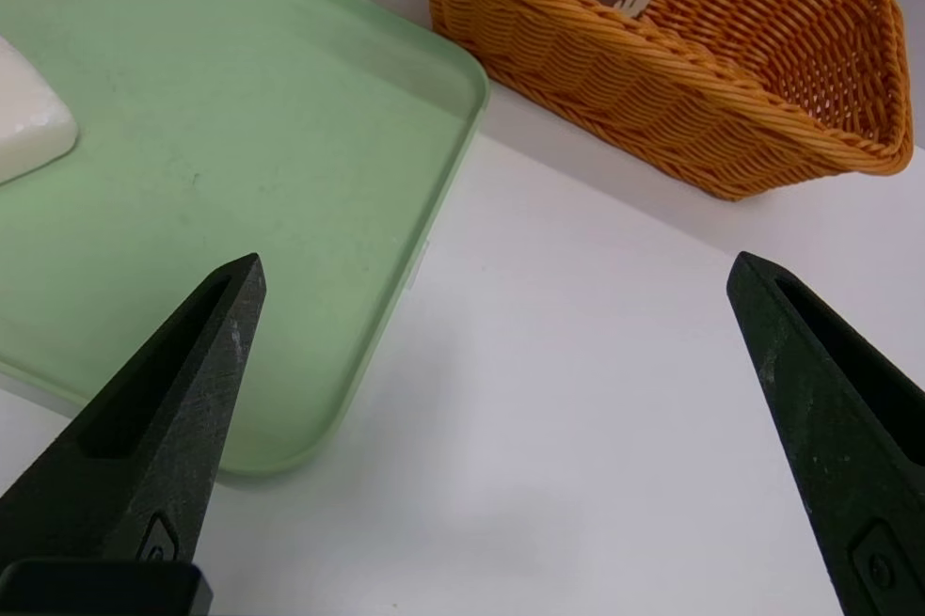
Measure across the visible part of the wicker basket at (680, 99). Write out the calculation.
Physical span ≈ 23.1 cm
Opposite edges: (494, 78), (910, 78)
Apparent span = 910 - 494 = 416 px
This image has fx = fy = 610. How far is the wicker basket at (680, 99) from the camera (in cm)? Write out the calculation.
Distance = focal length · physical span / apparent span = 610 · 23.1 / 416 = 33.9 cm
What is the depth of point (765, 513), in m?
0.29
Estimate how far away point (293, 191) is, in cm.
29.4
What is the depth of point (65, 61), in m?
0.29
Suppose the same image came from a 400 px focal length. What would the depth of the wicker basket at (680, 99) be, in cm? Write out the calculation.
Distance = focal length · physical span / apparent span = 400 · 23.1 / 416 = 22.2 cm
